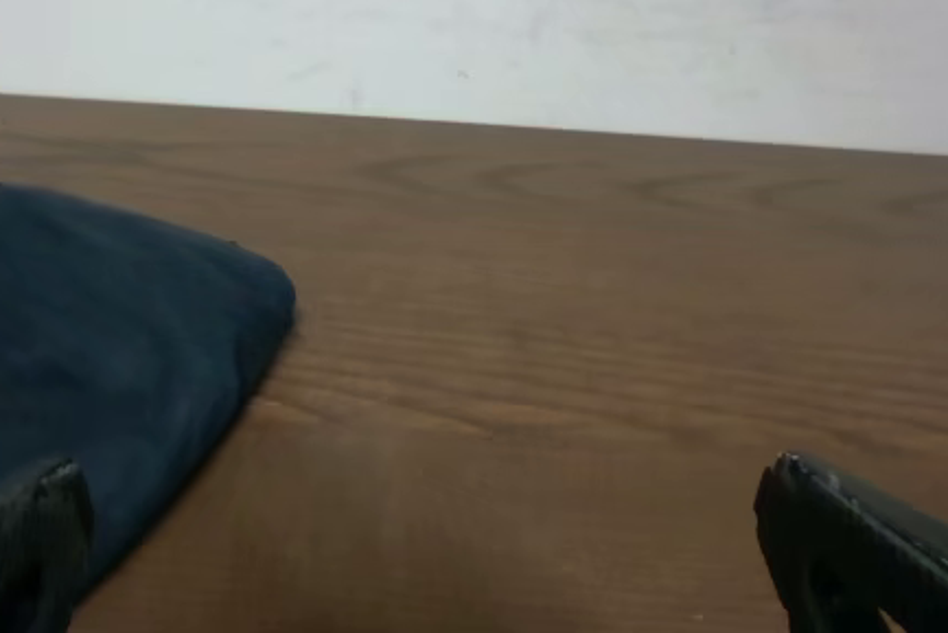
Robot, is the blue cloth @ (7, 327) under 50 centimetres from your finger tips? yes
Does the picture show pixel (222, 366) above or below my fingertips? above
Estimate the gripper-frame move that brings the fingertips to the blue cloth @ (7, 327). 18.0 centimetres to the left, 9.5 centimetres down, 18.4 centimetres forward
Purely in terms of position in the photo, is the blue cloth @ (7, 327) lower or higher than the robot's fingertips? higher
